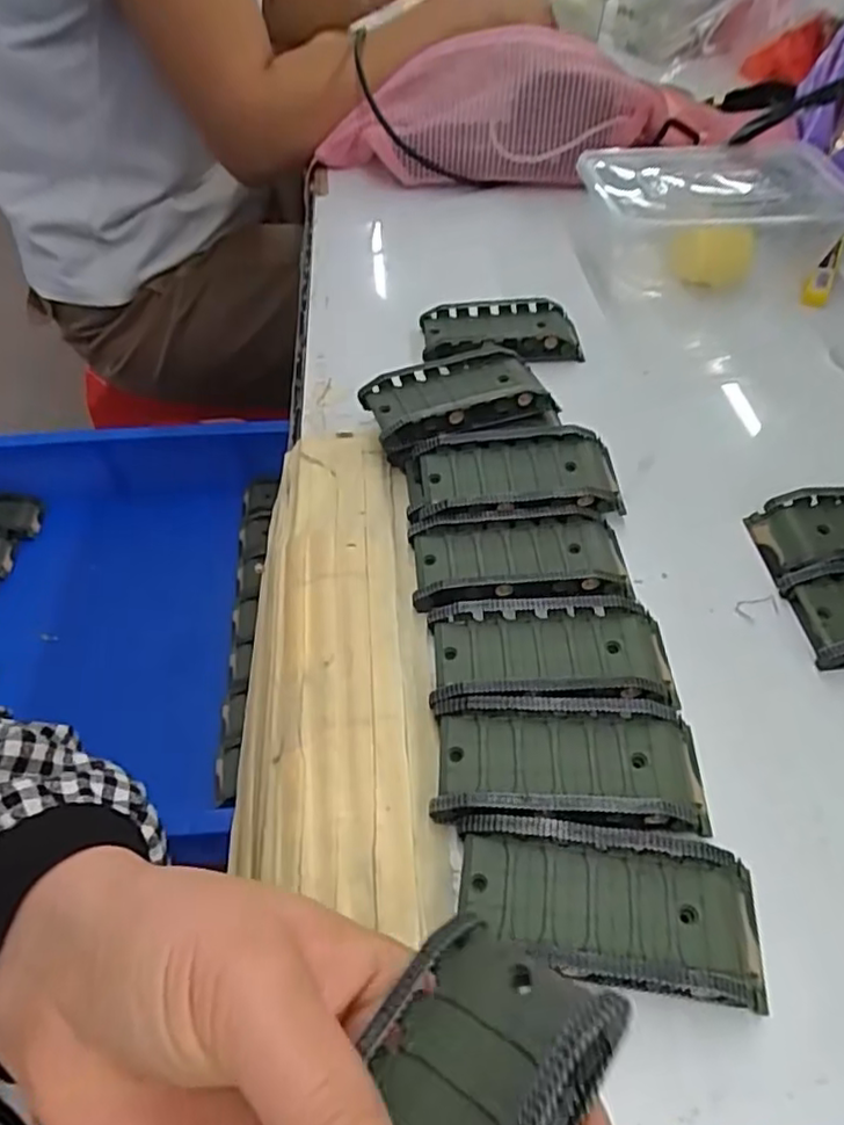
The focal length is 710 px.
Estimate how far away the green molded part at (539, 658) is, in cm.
28.9
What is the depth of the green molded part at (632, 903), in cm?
22.8
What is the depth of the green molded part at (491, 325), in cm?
44.0
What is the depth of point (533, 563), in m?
0.312
